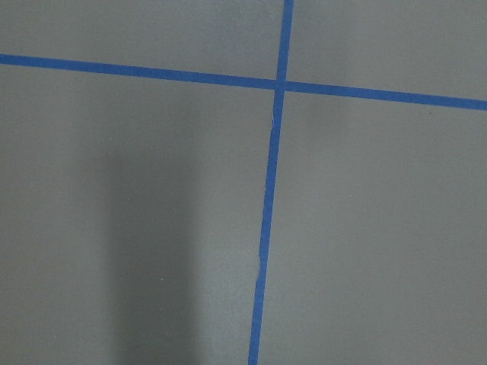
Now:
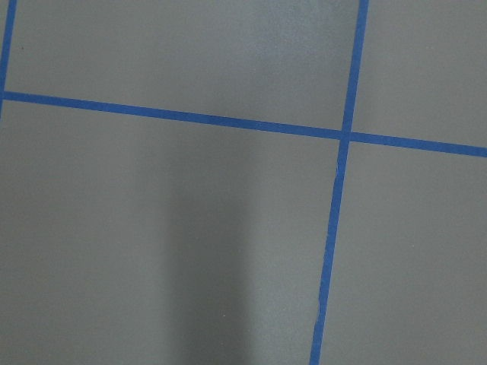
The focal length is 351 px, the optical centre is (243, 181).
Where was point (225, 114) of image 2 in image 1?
[153, 65]
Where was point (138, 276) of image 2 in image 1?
[66, 244]
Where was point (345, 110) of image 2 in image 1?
[278, 59]
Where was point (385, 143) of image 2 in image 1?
[320, 92]
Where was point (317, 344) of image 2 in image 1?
[260, 300]
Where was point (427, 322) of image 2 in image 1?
[366, 270]
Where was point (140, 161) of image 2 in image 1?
[61, 119]
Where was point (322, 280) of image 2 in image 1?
[262, 235]
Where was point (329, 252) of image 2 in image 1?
[267, 207]
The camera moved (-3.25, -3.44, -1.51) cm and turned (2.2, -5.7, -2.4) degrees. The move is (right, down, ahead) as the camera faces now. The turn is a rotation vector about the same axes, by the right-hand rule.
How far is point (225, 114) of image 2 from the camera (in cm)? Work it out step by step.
Same point in image 1: (153, 65)
Lens distortion: small
Without the rotation = (153, 65) rotated by (-2.2, 5.7, 2.4) degrees = (195, 79)
Parallax in y = 79 - 114 = -35 px
Pixels from centre = 79 - 181 = -102 px
Depth = (focal length * move down - pixels from centre * move ahead) / parallax = (351 * (-3.44) - (-102) * (-1.51)) / (-35) = (-1207.44 - 154.02) / (-35) = -1361.46 / (-35) = 38.9 cm
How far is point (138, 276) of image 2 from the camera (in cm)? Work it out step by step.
Same point in image 1: (66, 244)
Lens distortion: small
Without the rotation = (66, 244) rotated by (-2.2, 5.7, 2.4) degrees = (104, 248)
Parallax in x = 104 - 138 = -34 px
Pixels from centre = 104 - 243 = -139 px
Depth = (focal length * move right - pixels from centre * move ahead) / parallax = (351 * (-3.25) - (-139) * (-1.51)) / (-34) = (-1140.75 - 209.89) / (-34) = -1350.64 / (-34) = 39.7 cm
